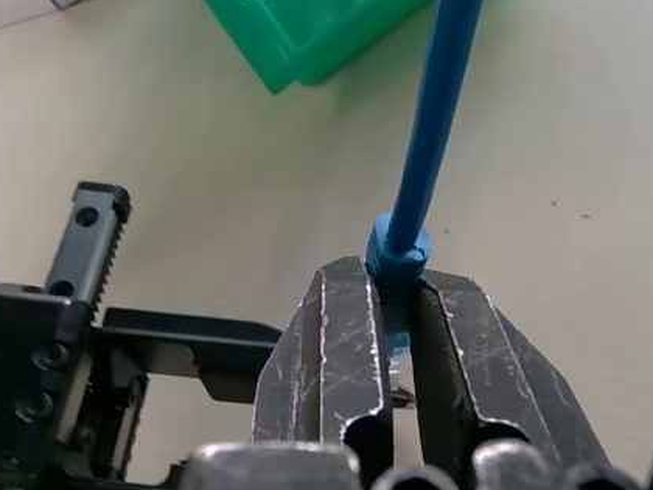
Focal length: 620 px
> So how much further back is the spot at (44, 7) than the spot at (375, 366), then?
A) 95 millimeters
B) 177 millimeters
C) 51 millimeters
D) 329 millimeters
D
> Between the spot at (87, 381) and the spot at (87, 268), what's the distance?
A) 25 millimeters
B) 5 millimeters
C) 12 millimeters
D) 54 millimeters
A
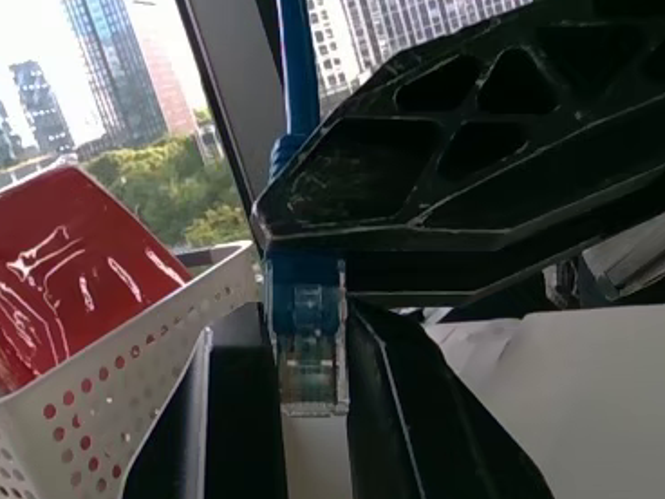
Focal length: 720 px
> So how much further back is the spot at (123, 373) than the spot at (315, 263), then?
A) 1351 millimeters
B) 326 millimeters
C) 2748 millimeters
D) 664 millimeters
B
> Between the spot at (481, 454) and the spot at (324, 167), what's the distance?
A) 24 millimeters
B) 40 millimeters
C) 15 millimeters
B
